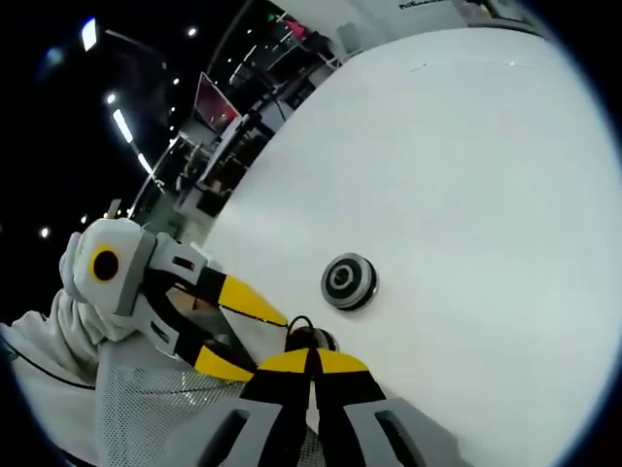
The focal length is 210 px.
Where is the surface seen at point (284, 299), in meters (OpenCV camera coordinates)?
(-0.030, 0.054, 0.207)

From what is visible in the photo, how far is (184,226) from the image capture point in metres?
3.80

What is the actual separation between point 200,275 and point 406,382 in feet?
0.50

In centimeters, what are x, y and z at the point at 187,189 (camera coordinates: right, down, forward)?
(-219.3, -99.6, 297.4)

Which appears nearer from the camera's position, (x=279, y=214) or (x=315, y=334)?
(x=315, y=334)

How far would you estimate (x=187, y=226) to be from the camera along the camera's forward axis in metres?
3.81

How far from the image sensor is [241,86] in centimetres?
191.6

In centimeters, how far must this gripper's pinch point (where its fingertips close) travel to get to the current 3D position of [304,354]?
3.5

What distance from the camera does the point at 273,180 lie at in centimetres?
38.6

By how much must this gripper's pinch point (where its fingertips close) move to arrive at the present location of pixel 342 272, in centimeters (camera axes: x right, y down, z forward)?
(1.8, -4.2, 2.6)

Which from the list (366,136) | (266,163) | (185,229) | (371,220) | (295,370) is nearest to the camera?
(295,370)

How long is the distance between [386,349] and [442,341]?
0.04 meters

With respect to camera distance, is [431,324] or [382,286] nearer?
[431,324]

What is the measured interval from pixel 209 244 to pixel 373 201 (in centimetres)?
44.0

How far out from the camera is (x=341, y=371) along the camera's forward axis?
0.08m

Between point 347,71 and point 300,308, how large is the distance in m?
0.82

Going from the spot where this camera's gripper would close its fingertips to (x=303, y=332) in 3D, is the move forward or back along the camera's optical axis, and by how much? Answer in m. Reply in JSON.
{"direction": "forward", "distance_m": 0.020}

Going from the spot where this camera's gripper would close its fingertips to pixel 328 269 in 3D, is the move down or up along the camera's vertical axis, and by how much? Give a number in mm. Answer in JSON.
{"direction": "up", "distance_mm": 44}

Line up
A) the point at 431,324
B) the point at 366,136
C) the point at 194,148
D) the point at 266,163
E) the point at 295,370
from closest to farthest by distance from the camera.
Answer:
the point at 295,370 → the point at 431,324 → the point at 366,136 → the point at 266,163 → the point at 194,148

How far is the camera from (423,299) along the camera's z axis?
0.12 m

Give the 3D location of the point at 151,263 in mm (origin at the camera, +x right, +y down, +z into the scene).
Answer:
(-134, 13, 130)

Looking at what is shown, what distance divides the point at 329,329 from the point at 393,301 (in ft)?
0.18

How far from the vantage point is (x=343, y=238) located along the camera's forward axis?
193 mm

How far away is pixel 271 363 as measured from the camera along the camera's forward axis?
0.08 meters

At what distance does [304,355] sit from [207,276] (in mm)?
82

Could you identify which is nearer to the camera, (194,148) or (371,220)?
(371,220)

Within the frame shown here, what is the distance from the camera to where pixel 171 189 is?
3.33 metres
